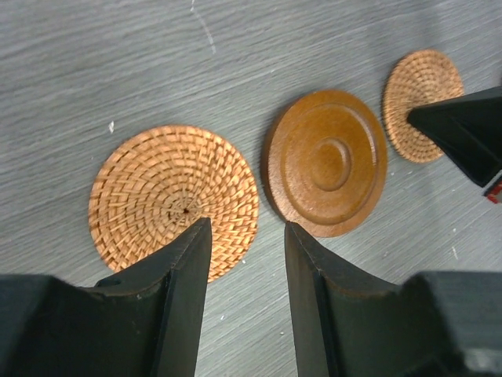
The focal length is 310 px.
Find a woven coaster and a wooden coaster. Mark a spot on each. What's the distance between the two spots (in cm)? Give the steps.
Woven coaster: pixel (174, 200), depth ≈ 19.1 cm
Wooden coaster: pixel (328, 161), depth ≈ 23.4 cm
Difference in the image plane ≈ 11.0 cm
Depth difference = 23.4 - 19.1 = 4.3 cm
Total distance = sqrt(difference in the image plane^2 + depth difference^2) = sqrt(11.0^2 + 4.3^2) = 11.8 cm
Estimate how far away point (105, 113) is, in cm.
17.5
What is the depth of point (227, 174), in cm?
20.3
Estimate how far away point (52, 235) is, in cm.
17.1
